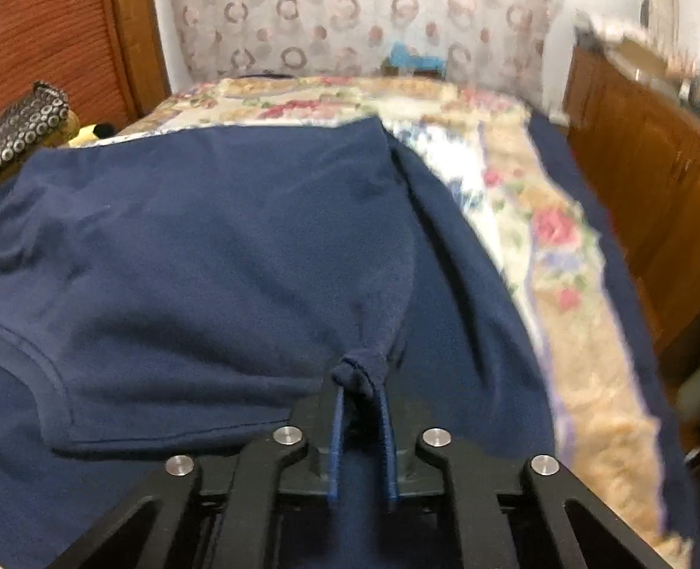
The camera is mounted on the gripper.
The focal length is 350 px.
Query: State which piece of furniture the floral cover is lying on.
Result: on the bed
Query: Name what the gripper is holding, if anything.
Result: a bunched-up edge of navy fabric
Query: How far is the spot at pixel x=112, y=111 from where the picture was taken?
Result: 99.4 cm from the camera.
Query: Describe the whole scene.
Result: A black gripper pinches a piece of navy cloth that is spread over a bed with a floral cover. A patterned curtain hangs at the far end of the room. Wooden furniture stands on the right, and there is a reddish-brown panel on the left.
